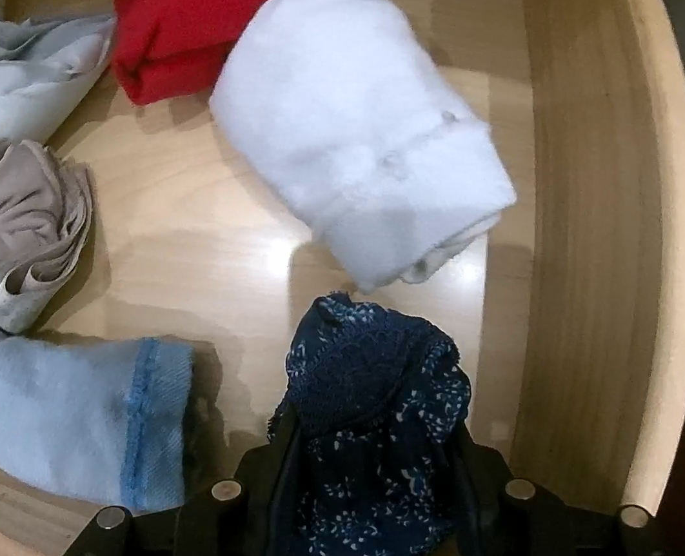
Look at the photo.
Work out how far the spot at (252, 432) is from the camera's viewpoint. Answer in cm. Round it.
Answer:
15 cm.
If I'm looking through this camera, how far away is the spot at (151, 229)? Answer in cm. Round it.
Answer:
15 cm.
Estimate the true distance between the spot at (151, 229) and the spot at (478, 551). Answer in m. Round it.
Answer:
0.16 m.
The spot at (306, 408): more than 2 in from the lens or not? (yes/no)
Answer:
Yes.
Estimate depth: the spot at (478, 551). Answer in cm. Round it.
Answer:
6 cm.
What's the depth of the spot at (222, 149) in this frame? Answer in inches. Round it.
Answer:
6 in.
